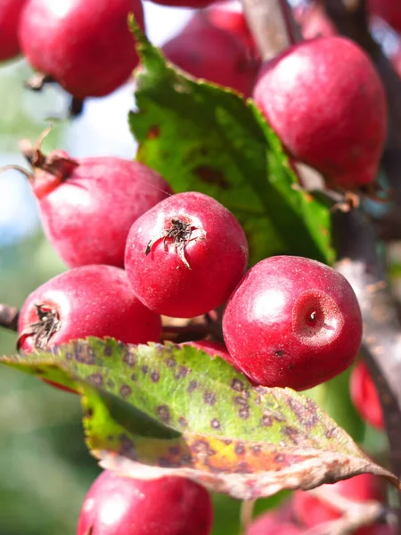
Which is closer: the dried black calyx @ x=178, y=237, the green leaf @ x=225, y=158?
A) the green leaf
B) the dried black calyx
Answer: B
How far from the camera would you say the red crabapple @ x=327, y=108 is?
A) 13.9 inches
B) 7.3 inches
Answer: B
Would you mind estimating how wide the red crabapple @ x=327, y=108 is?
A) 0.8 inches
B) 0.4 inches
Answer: A
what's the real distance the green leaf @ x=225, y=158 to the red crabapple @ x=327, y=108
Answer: 0.9 inches
